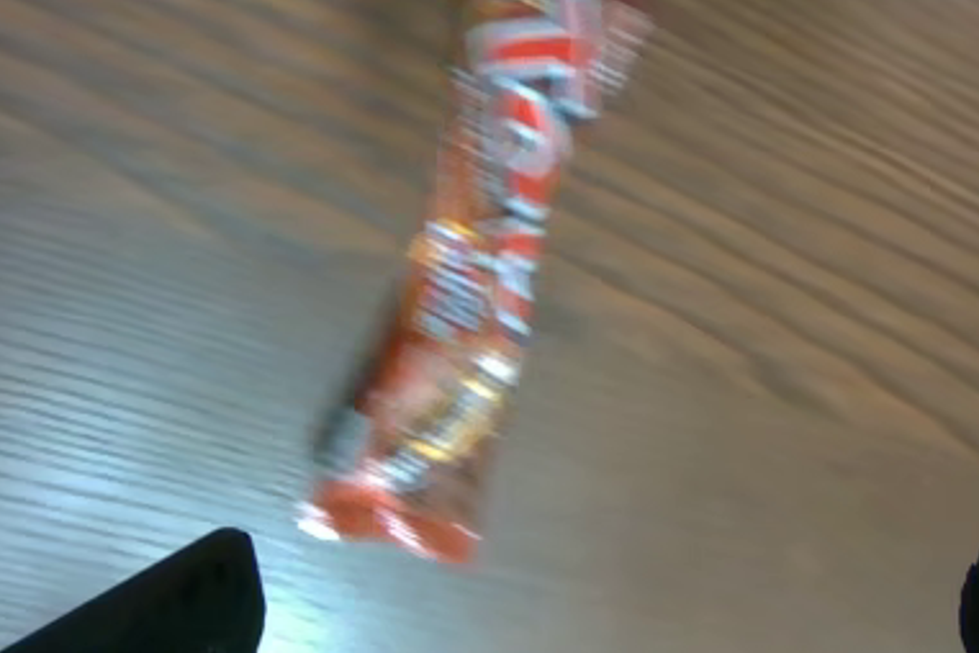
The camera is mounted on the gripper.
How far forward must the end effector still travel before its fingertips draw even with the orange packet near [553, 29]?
~142 millimetres
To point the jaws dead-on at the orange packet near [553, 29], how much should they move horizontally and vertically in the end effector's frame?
left: 13 millimetres, then up: 39 millimetres
